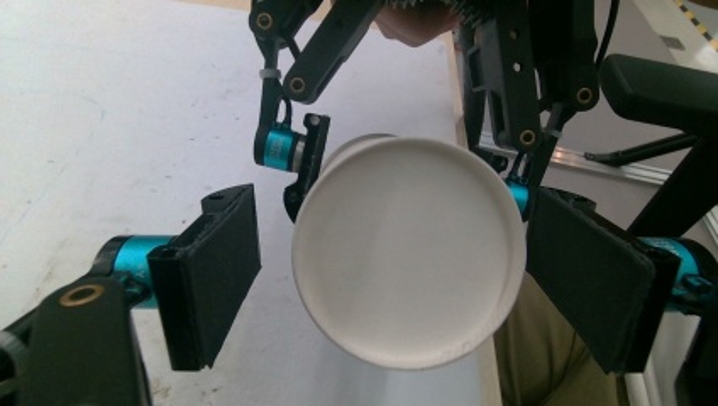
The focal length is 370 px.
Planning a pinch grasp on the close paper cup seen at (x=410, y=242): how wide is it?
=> around 0.053m
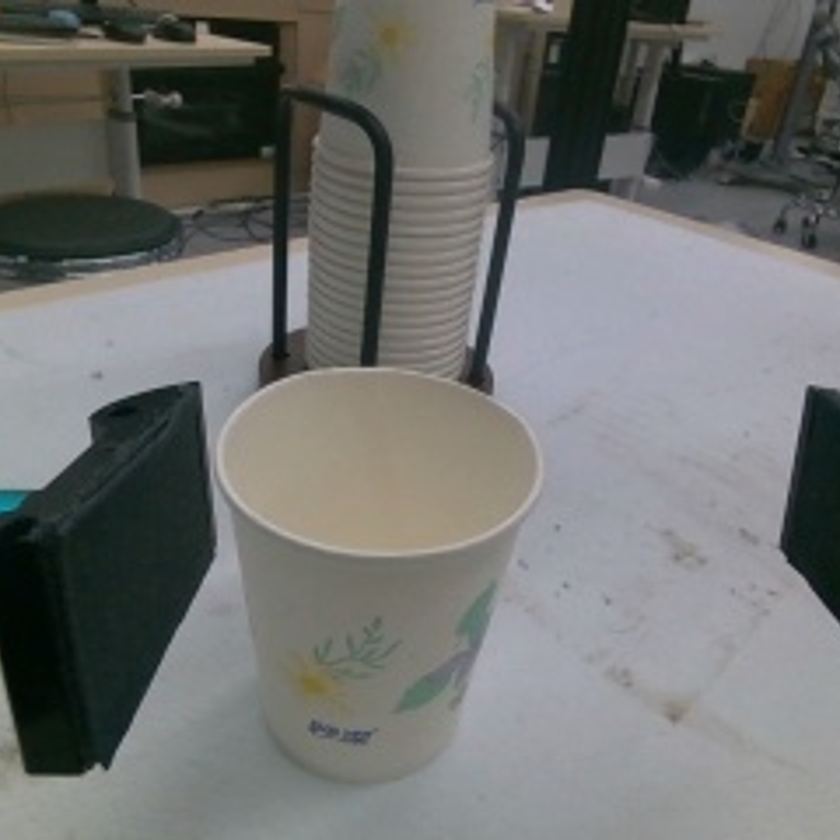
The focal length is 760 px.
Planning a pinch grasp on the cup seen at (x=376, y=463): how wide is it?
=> around 0.059m
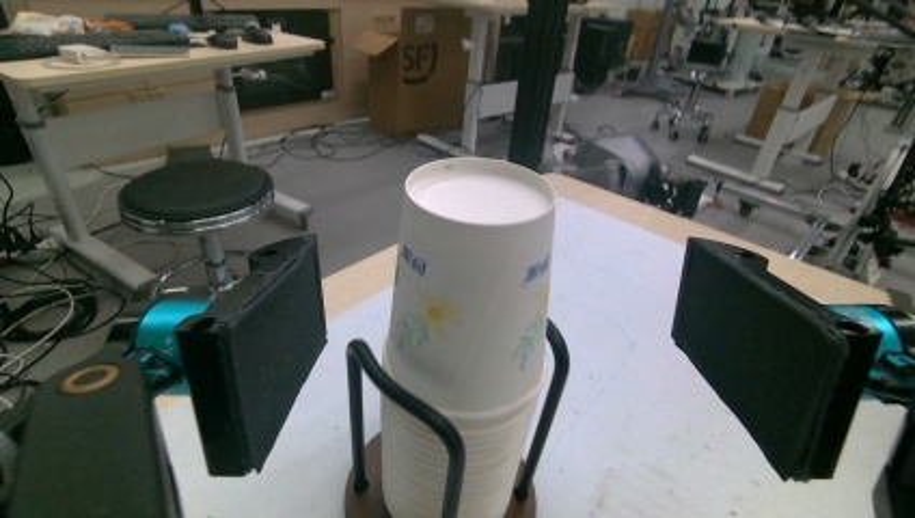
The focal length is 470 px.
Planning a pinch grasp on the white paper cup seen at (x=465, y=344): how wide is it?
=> around 0.055m
